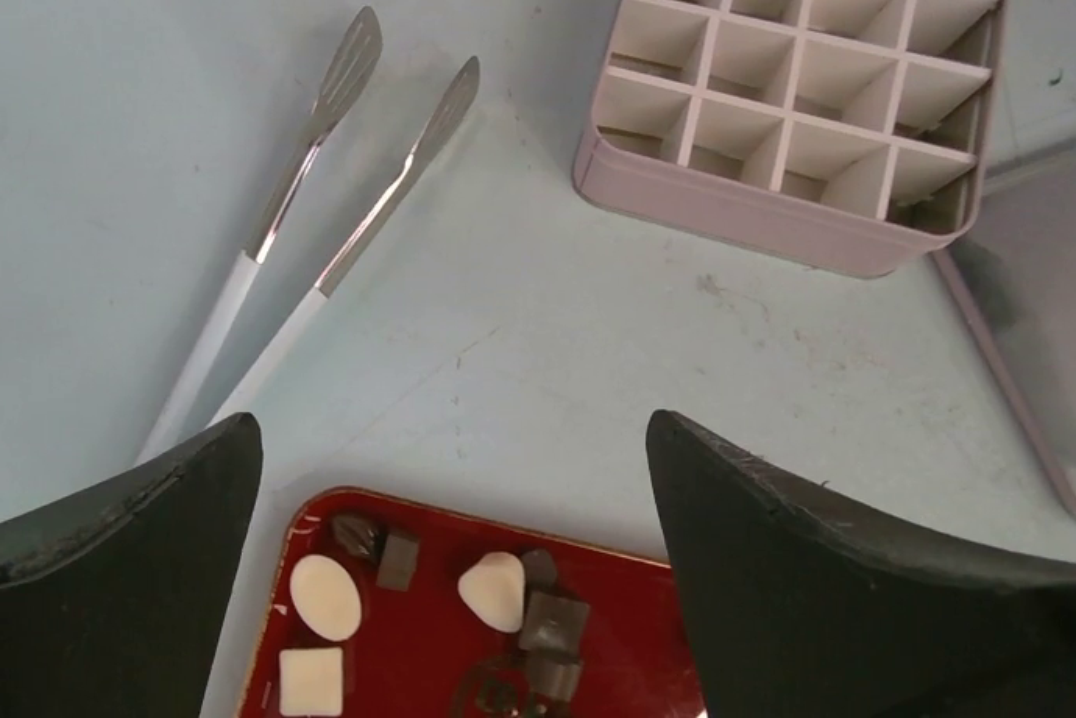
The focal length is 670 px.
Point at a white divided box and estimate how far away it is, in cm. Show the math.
Location: (791, 81)
Edges: (611, 41), (969, 101)
Size in the image = √((969 − 611)² + (101 − 41)²) = 363 px
Actual size ≈ 18.2 cm
Depth = focal length × actual size / size in the image = 670 × 18.2 / 363 = 33.6 cm
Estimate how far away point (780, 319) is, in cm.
35.0
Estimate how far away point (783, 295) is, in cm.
35.3
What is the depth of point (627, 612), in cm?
31.7
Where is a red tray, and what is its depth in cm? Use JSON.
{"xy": [428, 662], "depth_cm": 31.1}
